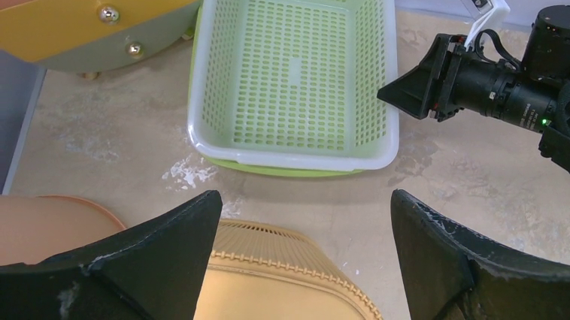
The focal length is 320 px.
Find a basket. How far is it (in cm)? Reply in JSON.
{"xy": [295, 49], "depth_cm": 55.3}
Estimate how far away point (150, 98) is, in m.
0.489
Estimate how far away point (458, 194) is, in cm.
54.0
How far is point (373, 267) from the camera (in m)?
0.484
